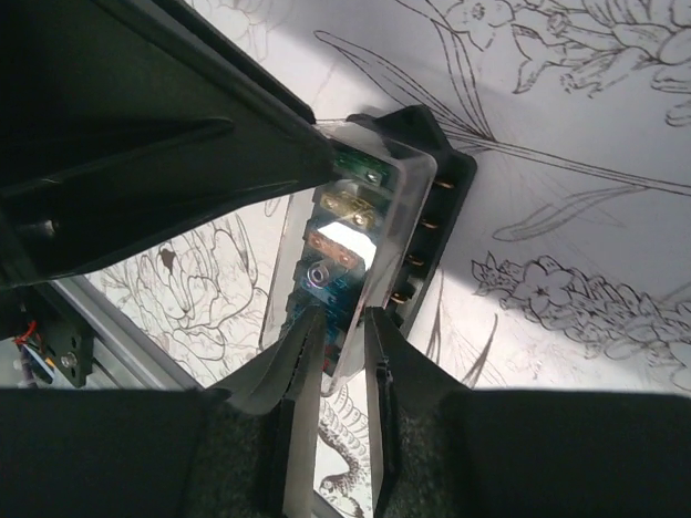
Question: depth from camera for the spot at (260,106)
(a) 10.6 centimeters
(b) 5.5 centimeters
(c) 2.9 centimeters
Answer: (a) 10.6 centimeters

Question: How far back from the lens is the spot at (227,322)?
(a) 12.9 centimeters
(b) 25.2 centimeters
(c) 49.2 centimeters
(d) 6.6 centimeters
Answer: (b) 25.2 centimeters

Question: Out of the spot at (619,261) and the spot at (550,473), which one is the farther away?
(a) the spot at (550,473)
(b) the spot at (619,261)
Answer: (b) the spot at (619,261)

